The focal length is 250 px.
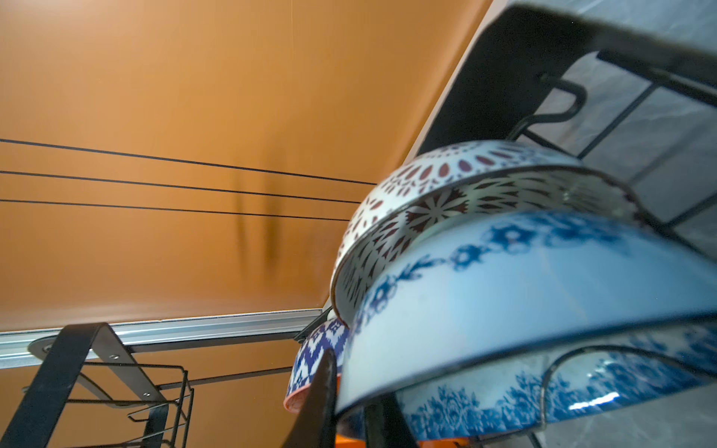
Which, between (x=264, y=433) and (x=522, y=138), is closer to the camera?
(x=522, y=138)

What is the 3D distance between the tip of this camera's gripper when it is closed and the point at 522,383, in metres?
0.088

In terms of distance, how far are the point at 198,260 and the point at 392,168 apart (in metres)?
0.314

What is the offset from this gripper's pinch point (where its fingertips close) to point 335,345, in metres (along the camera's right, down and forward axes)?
(-0.008, 0.024, 0.061)

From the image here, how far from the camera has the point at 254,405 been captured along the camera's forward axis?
19.62 inches

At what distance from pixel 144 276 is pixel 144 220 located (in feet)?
0.435

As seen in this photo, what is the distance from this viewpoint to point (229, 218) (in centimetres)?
32.9

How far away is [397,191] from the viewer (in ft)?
0.257

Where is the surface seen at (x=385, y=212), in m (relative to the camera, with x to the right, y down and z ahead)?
(0.011, -0.001, 0.076)

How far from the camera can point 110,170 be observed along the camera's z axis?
24.8 centimetres

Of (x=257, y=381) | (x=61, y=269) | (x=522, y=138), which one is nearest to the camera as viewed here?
(x=522, y=138)

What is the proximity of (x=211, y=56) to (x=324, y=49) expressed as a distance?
0.088m

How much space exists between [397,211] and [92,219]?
37.4 cm

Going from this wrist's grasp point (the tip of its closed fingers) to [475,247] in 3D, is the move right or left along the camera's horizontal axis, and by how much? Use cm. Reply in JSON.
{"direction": "right", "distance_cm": 3.0}

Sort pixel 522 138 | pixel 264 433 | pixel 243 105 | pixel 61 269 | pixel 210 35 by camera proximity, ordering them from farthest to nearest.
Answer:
pixel 264 433
pixel 61 269
pixel 243 105
pixel 210 35
pixel 522 138

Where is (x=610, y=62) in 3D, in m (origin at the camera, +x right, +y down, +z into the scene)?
(0.098, -0.054, 0.095)

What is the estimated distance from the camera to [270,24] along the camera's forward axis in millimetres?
186

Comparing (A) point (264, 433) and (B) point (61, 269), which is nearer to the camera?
(B) point (61, 269)

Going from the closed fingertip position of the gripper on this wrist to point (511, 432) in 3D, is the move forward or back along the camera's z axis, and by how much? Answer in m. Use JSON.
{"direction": "forward", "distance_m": 0.022}

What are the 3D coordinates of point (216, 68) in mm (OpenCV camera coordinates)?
(-106, -111, 201)

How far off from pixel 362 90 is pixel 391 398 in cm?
22.9

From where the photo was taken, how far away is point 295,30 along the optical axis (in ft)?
0.628

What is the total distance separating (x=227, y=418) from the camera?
47.5 centimetres

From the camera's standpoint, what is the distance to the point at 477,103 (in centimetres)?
11.3

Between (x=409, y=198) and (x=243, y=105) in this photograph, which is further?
(x=243, y=105)

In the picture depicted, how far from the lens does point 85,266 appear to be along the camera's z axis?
34.3 cm

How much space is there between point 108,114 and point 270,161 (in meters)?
0.134
